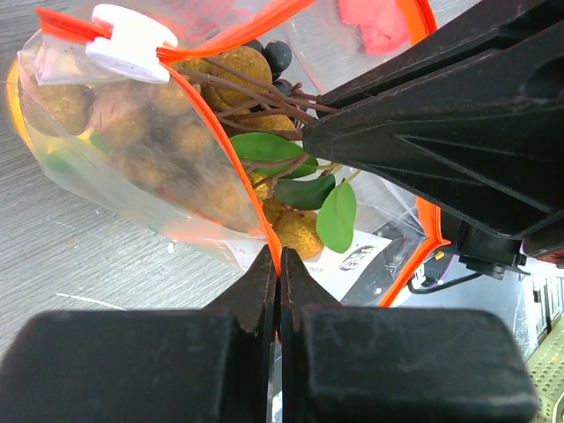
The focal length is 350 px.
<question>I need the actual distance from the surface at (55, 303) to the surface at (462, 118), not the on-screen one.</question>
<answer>About 31.9 cm.</answer>
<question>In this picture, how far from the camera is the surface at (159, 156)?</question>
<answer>It's roughly 16.2 cm from the lens.</answer>
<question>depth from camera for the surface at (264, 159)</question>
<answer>15.0 cm from the camera.</answer>
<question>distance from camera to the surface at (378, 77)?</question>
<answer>Looks like 10.9 cm.</answer>
